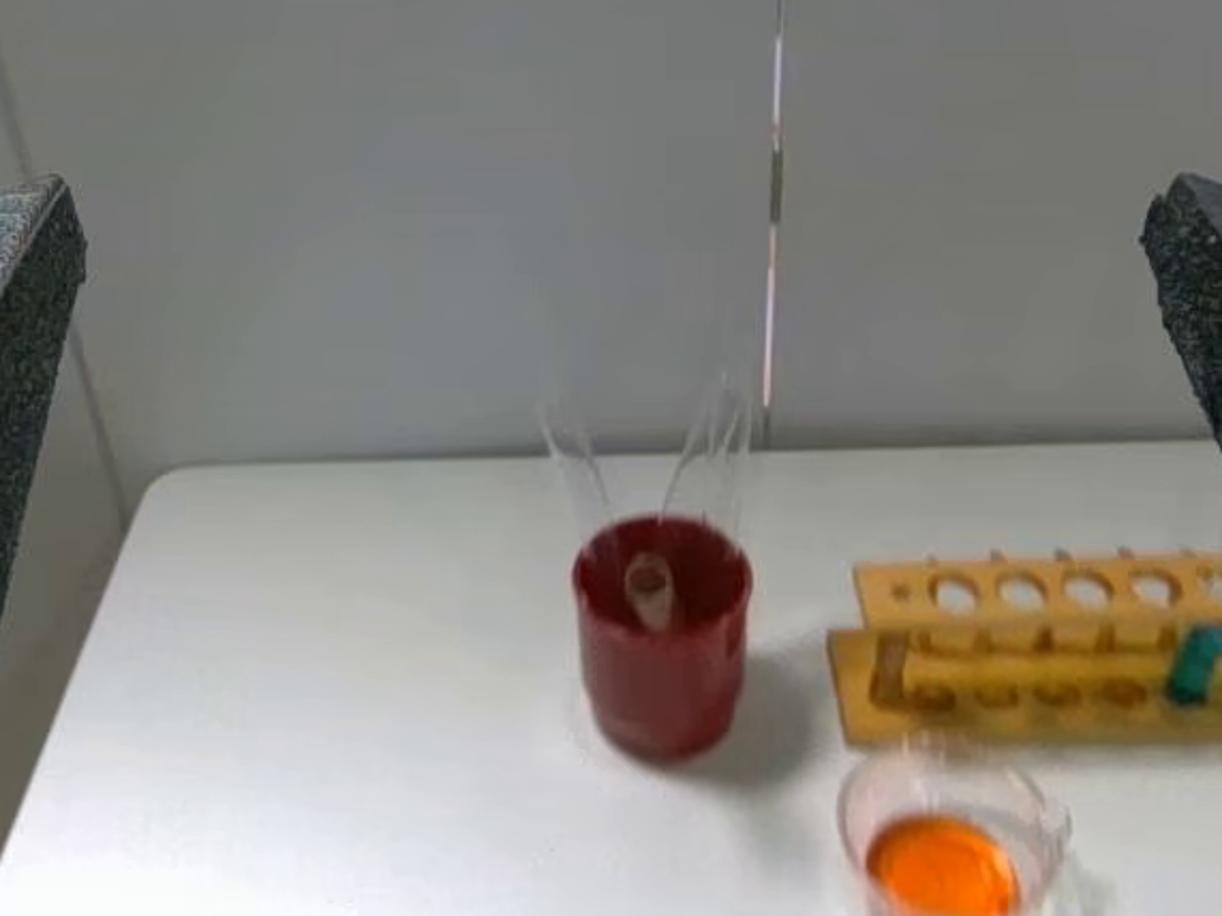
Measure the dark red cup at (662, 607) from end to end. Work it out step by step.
True size: about 11.2 cm
Edges: (662, 516), (662, 760)
Size in the image = 760 - 516 = 244 px
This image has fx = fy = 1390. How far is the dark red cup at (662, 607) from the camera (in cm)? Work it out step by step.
Depth = focal length * true size / size in the image = 1390 * 11.2 / 244 = 63.8 cm
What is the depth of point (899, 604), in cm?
59.9
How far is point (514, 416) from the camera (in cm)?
84.1
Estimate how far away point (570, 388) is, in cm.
82.7
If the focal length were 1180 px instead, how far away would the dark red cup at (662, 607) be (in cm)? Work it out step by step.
Depth = focal length * true size / size in the image = 1180 * 11.2 / 244 = 54.2 cm
